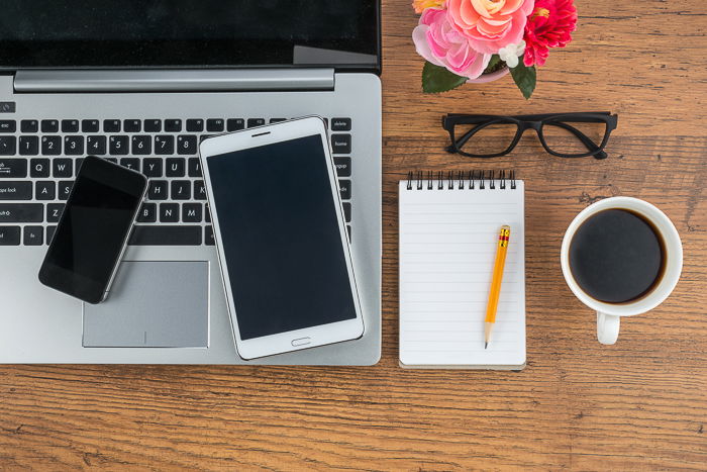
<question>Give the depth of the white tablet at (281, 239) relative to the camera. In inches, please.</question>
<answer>26.6</answer>
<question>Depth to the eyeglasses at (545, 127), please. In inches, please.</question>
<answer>27.7</answer>
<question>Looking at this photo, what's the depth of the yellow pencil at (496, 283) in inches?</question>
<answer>26.9</answer>
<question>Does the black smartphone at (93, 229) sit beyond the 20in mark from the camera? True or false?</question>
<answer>true</answer>
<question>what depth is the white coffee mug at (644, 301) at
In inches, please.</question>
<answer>25.1</answer>
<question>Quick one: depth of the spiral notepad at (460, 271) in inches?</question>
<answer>27.3</answer>
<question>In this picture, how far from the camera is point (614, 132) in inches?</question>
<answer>27.7</answer>
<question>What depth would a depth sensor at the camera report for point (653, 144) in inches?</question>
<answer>27.7</answer>
